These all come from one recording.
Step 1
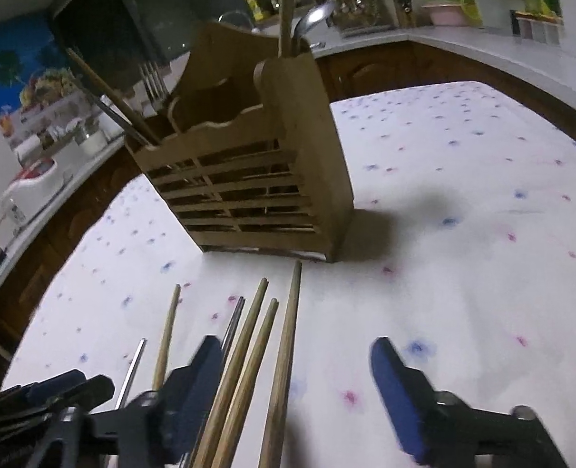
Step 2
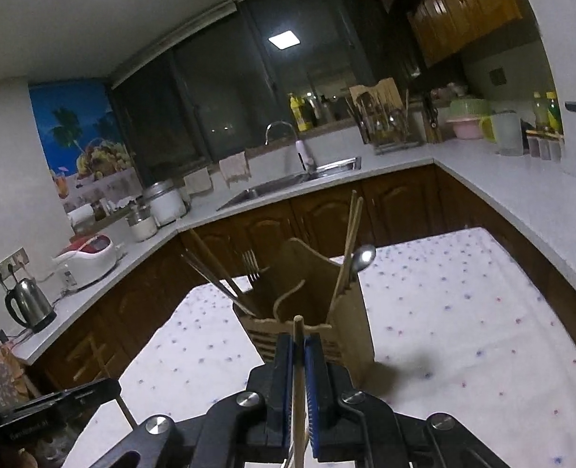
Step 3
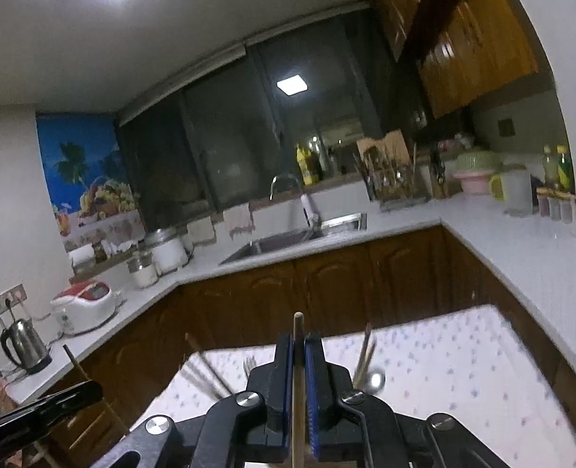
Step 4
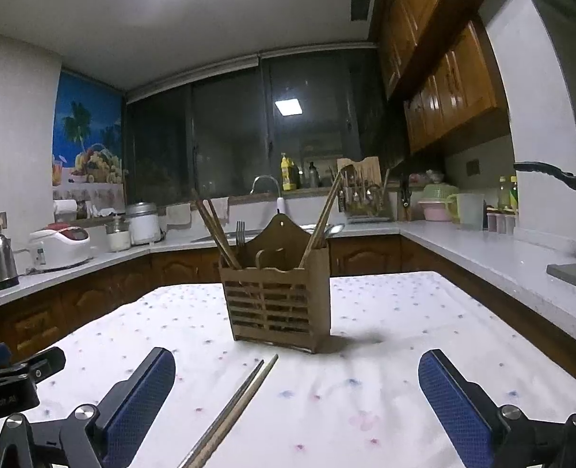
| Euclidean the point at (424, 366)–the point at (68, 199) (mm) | 2266 |
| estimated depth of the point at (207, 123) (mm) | 2260 |
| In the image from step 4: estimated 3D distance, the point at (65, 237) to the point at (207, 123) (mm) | 1545 |
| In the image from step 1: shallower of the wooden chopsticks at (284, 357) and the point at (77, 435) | point at (77, 435) |
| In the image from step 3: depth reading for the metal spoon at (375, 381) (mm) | 443 |
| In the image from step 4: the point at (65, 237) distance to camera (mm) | 1066 |
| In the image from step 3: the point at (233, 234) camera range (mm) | 2012 |
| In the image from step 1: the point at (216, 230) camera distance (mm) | 240 |
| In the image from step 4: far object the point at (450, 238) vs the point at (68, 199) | point at (68, 199) |
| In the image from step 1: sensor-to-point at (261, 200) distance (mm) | 190 |
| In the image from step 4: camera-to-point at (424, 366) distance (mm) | 97 |
